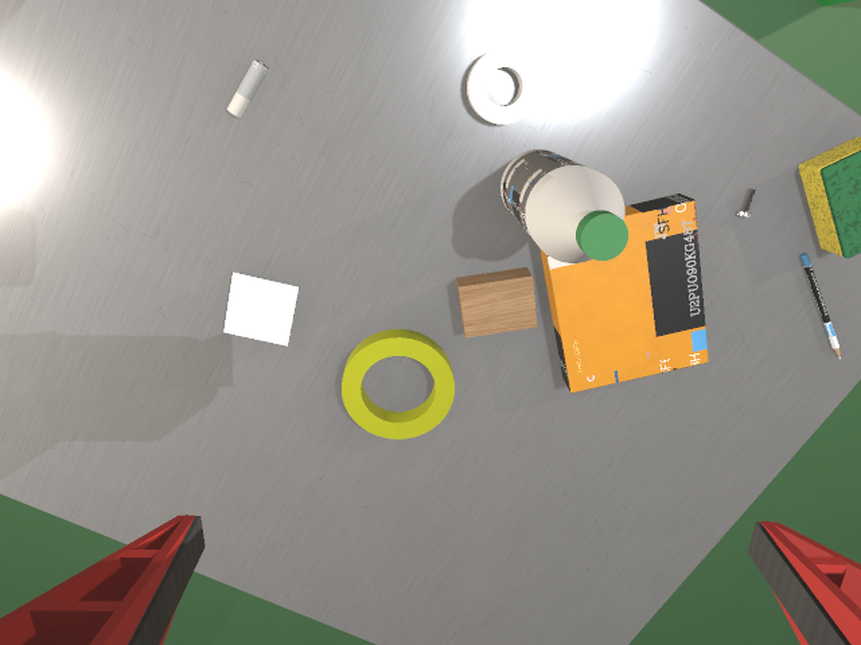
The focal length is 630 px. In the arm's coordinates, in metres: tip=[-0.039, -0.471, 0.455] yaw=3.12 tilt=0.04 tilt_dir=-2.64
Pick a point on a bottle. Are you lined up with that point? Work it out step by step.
Bottle: at (565, 207)
Going straight down, the gripper lands at: (419, 173)
Gap right in the image ≈ 0.094 m
Gap up in the image ≈ 0.001 m
Image right, in the arm's axes = (cos(yaw), sin(yaw)) = (cos(3.12), sin(3.12)) = (-1.000, 0.022)
Image up, in the arm's axes = (-sin(yaw), cos(yaw)) = (-0.022, -1.000)
Move = gap right × image right + gap up × image up = 0.094 × (-1.000, 0.022) + 0.001 × (-0.022, -1.000) = (-0.094, 0.001) m
Goal = tip + move = (-0.039, -0.471) + (-0.094, 0.001) = (-0.133, -0.470) m
Distance to move = √((-0.094)² + 0.001²) = 0.094 m
Lined up (within 0.02 m)? 0.094 ≥ 0.02, so no
